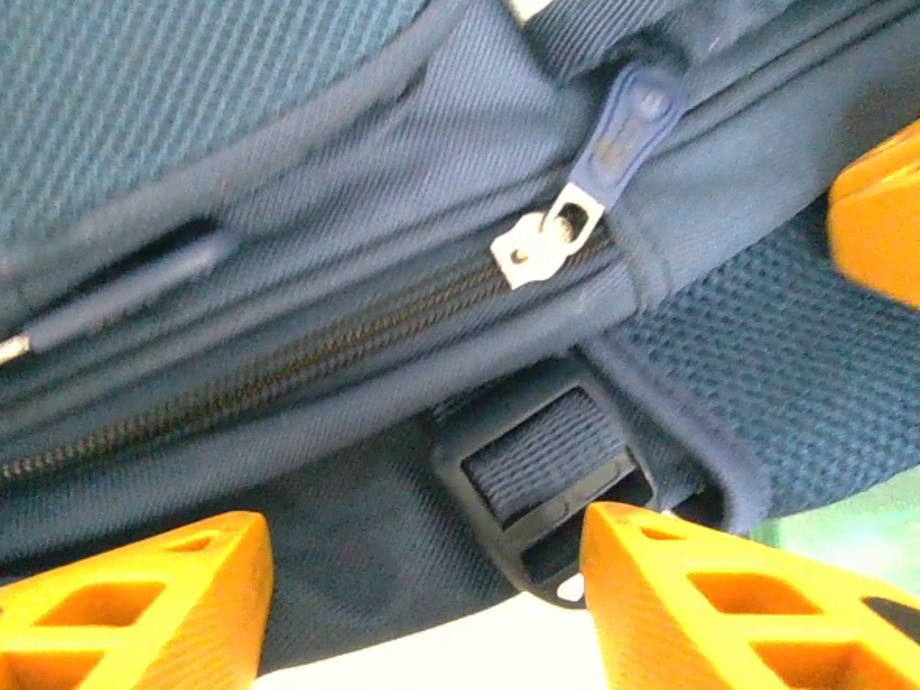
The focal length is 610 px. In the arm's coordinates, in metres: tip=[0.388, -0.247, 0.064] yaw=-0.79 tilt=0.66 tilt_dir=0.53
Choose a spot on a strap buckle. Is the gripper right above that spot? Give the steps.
Strap buckle: at (547, 472)
Spot straight below the gripper: (398, 513)
Offset right in the picture ≈ 0.024 m
Offset up in the picture ≈ 0.009 m
Picture right, in the arm's axes = (cos(yaw), sin(yaw)) = (cos(-0.79), sin(-0.79)) = (0.704, -0.710)
Picture up, in the arm's axes = (-sin(yaw), cos(yaw)) = (0.710, 0.704)
Move = offset right × picture right + offset up × picture up = 0.024 × (0.704, -0.710) + 0.009 × (0.710, 0.704) = (0.023, -0.011) m
New position = tip + move = (0.388, -0.247) + (0.023, -0.011) = (0.411, -0.258) m
Length of the move = √(0.023² + (-0.011)²) = 0.025 m
Lined up (within 0.02 m)? 0.025 ≥ 0.02, so no
